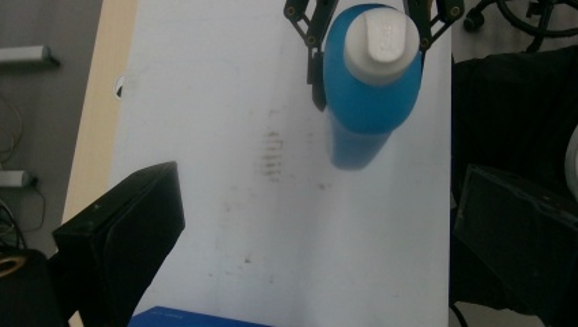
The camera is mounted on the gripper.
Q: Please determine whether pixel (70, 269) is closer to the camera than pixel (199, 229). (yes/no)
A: Yes
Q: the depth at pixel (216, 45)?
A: About 46.9 centimetres
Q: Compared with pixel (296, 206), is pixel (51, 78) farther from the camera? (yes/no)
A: Yes
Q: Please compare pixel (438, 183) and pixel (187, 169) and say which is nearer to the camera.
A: Pixel (438, 183)
